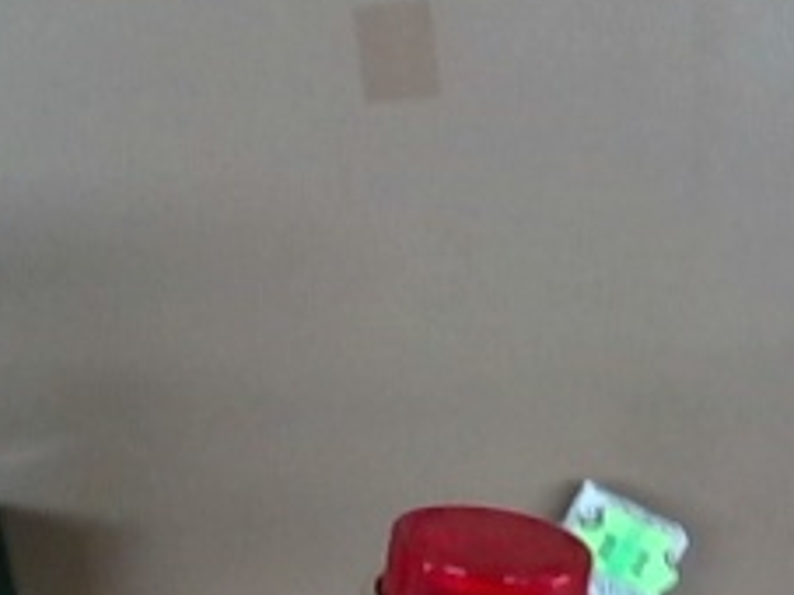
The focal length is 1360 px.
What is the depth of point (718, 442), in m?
0.45
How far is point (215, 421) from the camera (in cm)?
43.8
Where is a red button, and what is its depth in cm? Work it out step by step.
Position in the image: (480, 575)
Edge pixels: (385, 564), (586, 586)
Span in pixels = √((586 − 385)² + (586 − 564)²) = 202 px
Real span ≈ 2.2 cm
Depth = focal length × real span / span in pixels = 1360 × 2.2 / 202 = 14.8 cm
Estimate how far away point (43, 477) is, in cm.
43.9
